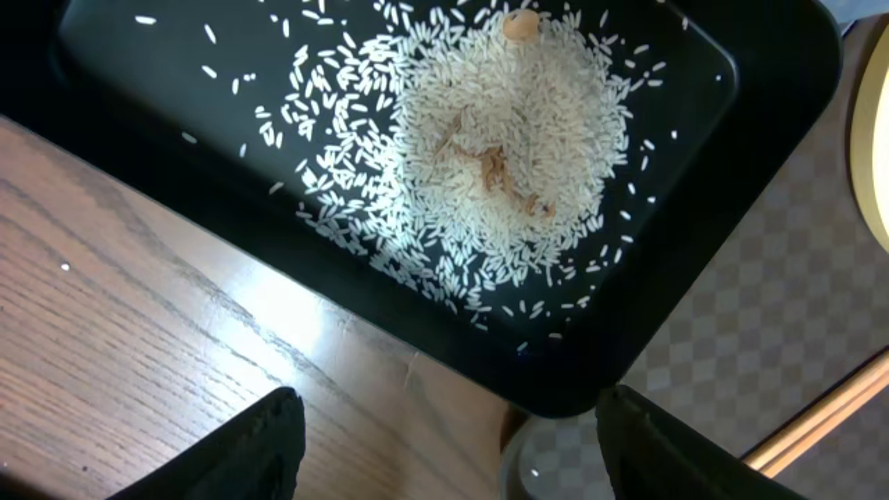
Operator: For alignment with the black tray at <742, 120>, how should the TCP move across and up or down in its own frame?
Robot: 13.2 centimetres to the right / 3.7 centimetres up
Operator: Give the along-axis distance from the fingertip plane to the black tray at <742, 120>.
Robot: 13.4 centimetres
